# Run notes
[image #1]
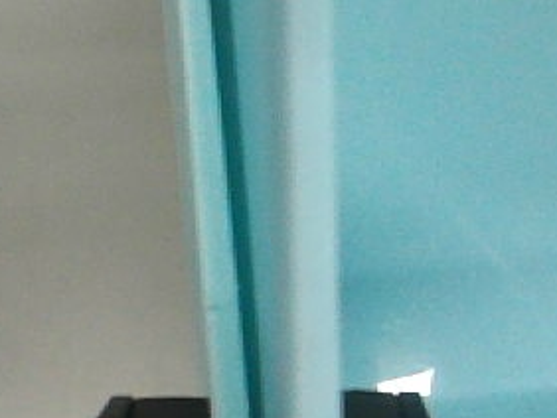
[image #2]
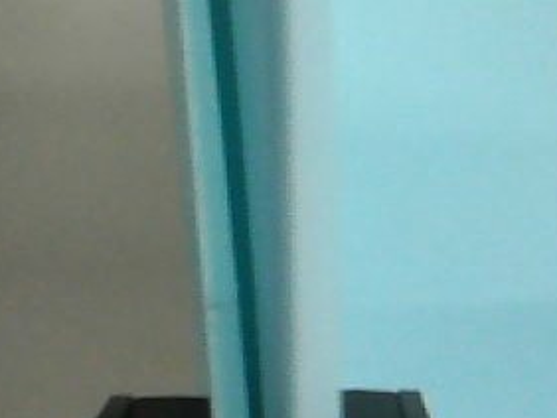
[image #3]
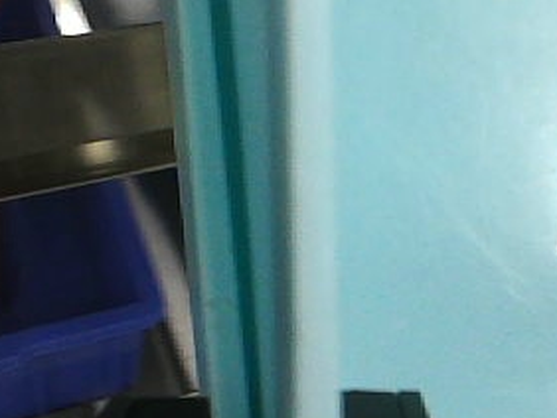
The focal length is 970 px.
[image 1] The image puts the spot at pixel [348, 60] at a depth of twenty centimetres.
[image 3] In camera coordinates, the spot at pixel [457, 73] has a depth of sixteen centimetres.
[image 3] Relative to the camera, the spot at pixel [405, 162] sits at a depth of seventeen centimetres.
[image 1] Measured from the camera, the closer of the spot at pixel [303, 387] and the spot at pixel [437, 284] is the spot at pixel [303, 387].
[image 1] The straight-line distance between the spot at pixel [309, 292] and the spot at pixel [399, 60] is thirteen centimetres.
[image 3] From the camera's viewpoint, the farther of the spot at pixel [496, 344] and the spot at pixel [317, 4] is the spot at pixel [496, 344].
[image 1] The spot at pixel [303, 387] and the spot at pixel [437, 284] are thirteen centimetres apart.
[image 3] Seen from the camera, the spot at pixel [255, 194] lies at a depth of ten centimetres.
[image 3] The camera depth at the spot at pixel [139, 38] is forty-one centimetres.
